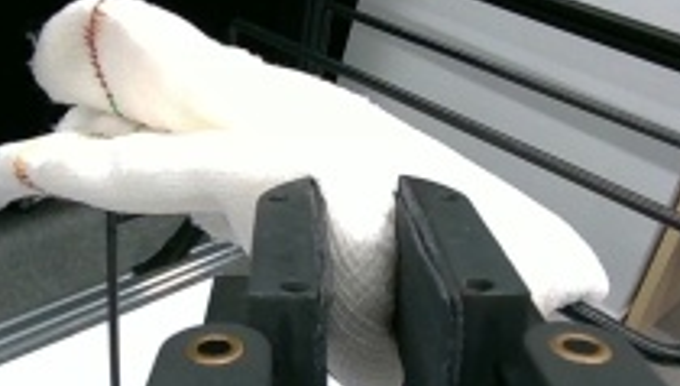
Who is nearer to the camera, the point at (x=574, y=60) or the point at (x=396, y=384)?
the point at (x=396, y=384)
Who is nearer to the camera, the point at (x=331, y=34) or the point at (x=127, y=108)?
the point at (x=127, y=108)
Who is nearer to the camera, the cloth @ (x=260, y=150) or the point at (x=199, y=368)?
the point at (x=199, y=368)
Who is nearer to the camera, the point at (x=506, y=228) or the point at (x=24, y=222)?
the point at (x=506, y=228)
